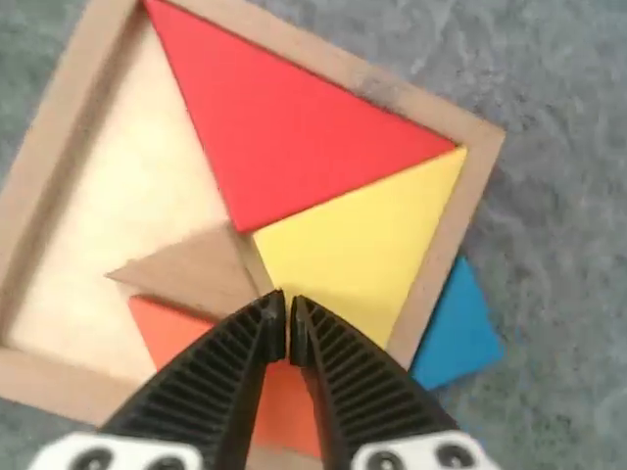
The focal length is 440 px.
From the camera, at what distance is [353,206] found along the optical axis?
0.415 ft

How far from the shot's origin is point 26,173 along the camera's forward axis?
116 millimetres

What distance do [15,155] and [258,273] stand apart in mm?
74

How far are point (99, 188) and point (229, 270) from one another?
0.042 metres

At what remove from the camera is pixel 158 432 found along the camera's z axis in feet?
0.256

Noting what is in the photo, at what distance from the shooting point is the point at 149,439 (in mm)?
76

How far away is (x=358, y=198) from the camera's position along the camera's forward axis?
127mm

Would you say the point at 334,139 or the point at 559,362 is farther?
the point at 559,362

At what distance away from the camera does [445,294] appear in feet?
0.441

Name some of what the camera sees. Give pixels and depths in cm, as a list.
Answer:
- square wooden tray [38, 185]: 11.8 cm
- small brown triangle [196, 273]: 12.8 cm
- red triangle [284, 126]: 12.3 cm
- yellow triangle [363, 244]: 12.8 cm

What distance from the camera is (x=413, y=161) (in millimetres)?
130

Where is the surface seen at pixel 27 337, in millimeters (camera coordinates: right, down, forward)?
(-80, 28, 120)

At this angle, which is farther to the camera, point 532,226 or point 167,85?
point 532,226

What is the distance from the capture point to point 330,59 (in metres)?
0.125

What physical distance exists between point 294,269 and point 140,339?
4.8 cm

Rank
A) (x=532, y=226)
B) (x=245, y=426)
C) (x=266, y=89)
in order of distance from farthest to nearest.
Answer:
1. (x=532, y=226)
2. (x=266, y=89)
3. (x=245, y=426)

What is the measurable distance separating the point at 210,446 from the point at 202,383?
0.61 inches

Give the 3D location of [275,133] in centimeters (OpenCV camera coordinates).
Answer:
(-1.3, -2.8, 12.2)
